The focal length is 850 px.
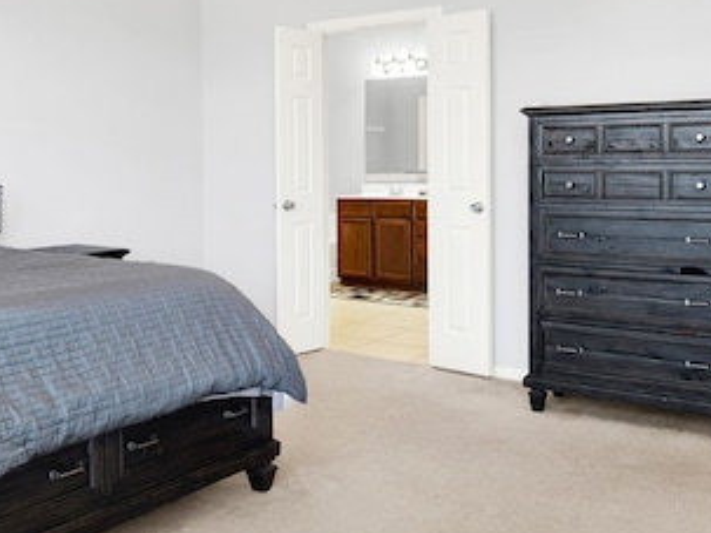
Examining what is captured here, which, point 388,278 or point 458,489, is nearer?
point 458,489

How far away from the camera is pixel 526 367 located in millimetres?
4809

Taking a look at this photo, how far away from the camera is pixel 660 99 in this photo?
4281 mm

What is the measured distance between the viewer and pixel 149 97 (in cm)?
555

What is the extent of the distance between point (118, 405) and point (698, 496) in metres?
2.09

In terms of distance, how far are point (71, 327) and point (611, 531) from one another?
1.83 m

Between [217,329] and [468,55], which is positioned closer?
[217,329]

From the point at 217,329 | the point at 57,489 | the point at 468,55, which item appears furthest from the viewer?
the point at 468,55

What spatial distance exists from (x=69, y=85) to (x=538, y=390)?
3229mm

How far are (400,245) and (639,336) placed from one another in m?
4.01

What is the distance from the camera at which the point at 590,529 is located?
289 cm

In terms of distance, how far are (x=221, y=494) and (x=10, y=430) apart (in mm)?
1125

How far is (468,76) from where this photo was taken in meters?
4.77

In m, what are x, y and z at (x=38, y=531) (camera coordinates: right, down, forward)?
(-0.88, 0.73, 2.34)

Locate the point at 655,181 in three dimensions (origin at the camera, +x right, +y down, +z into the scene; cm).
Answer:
(134, -39, 391)

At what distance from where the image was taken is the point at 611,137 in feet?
13.0

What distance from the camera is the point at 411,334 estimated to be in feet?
19.9

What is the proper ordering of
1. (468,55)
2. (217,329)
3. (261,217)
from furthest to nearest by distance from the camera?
(261,217) > (468,55) > (217,329)

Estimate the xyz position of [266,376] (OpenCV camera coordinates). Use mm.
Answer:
(-315, 378, 2963)

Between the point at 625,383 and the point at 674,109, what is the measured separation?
1.26 m

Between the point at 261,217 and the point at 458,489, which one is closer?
the point at 458,489

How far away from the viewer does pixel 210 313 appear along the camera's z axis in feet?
9.44

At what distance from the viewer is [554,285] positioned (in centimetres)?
419
